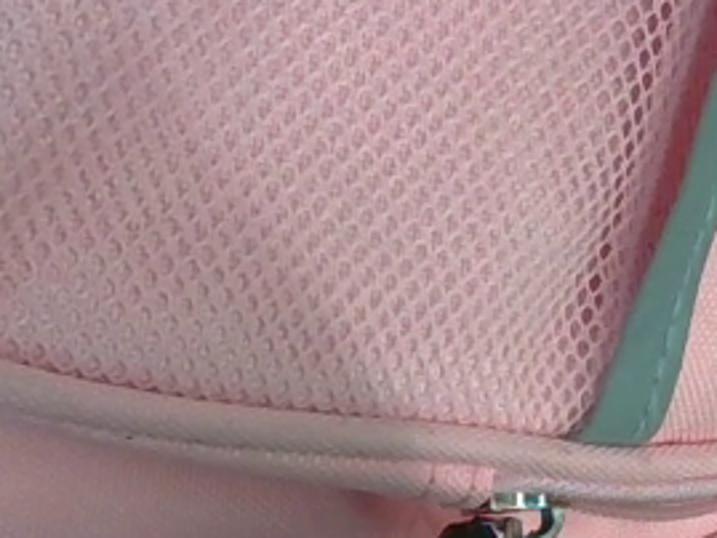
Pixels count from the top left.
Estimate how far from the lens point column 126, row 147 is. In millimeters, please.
about 122 mm
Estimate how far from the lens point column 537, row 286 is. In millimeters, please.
about 130 mm
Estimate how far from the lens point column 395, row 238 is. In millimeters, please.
about 126 mm
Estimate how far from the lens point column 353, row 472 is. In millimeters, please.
about 129 mm
